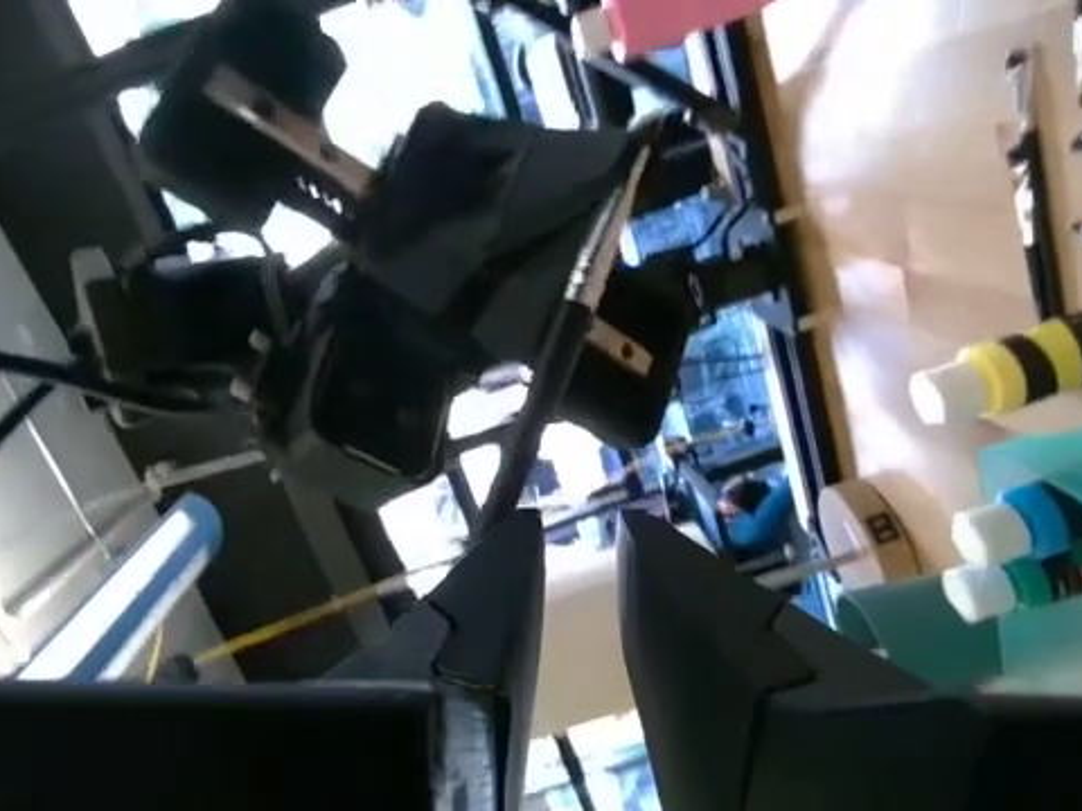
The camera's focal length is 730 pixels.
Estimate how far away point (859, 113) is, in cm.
50.1
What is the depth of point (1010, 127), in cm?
36.5
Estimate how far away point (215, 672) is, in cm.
350.7
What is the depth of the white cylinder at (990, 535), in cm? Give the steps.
Actual span ≈ 2.6 cm
Endpoints: (983, 507), (999, 564)
Span in the image = √((999 − 983)² + (564 − 507)²) = 59 px
Distance from the camera = focal length × actual span / span in the image = 730 × 2.6 / 59 = 32.2 cm
